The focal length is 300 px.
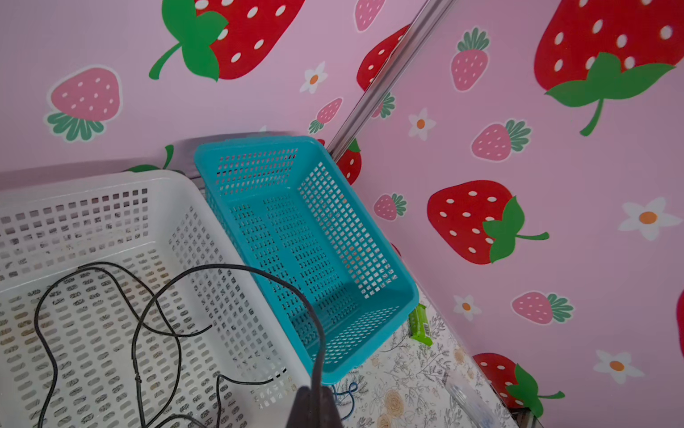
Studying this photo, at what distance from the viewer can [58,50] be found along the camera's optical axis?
0.238 m

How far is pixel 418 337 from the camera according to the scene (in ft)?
1.928

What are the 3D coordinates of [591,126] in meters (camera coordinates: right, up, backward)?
(0.377, 0.123, -0.496)

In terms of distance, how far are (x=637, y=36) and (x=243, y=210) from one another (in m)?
0.612

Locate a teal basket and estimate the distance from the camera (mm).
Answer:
(252, 145), 467 mm

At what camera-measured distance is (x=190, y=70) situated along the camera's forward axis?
34.1cm

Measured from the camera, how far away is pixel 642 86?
0.456 metres

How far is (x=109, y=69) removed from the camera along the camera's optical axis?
0.278 metres

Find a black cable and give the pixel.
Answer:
[135, 346]

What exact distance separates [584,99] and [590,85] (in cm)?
1.8

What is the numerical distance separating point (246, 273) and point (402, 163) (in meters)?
0.463

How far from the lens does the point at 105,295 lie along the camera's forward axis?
1.092 ft

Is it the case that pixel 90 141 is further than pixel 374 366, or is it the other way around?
pixel 374 366

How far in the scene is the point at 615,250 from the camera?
51.5cm

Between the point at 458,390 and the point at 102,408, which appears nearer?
the point at 102,408

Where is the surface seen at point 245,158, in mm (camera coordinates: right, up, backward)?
(-157, 83, -478)

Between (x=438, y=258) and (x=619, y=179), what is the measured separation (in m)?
0.325

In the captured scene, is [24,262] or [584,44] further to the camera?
[584,44]

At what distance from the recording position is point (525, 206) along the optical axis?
0.575 metres
